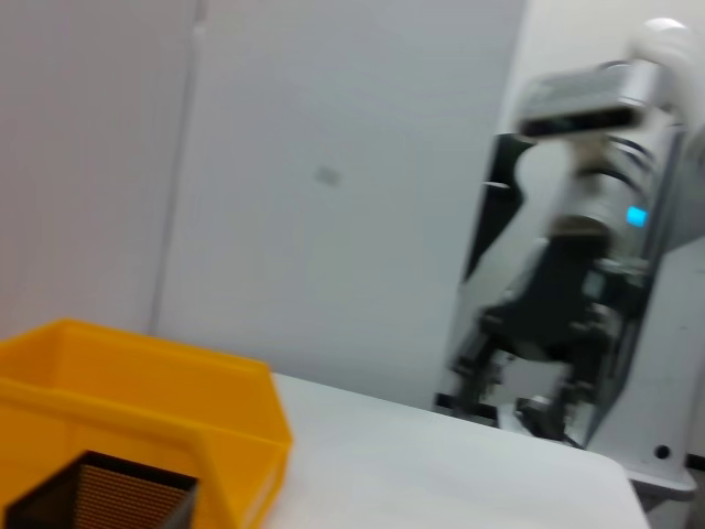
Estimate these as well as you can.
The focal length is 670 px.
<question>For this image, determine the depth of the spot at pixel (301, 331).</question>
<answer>0.918m.</answer>
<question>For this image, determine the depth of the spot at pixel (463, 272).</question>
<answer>0.886m.</answer>
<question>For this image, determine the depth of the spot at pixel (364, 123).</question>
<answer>0.866m.</answer>
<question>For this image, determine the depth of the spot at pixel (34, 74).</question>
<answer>0.552m.</answer>
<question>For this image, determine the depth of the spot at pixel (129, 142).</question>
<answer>0.751m.</answer>
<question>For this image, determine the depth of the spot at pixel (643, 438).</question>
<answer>2.043m.</answer>
